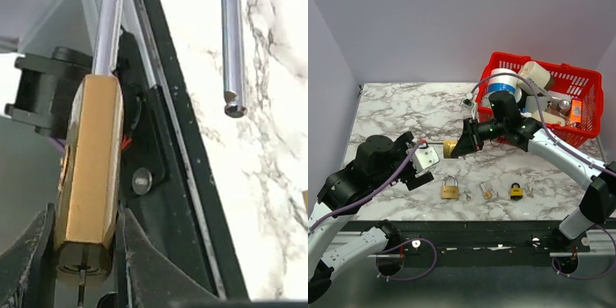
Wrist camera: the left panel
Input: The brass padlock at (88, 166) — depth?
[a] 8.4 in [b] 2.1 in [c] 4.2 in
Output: [c] 4.2 in
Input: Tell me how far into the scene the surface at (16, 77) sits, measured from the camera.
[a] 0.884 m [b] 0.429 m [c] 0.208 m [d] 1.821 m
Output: [b] 0.429 m
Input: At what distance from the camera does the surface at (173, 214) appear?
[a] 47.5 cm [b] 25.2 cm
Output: [a] 47.5 cm
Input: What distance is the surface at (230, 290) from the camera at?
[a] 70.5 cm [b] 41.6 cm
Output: [b] 41.6 cm
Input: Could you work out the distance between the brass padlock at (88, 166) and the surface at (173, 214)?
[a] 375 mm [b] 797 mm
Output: [a] 375 mm
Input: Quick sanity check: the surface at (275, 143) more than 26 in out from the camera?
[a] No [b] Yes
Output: [a] No
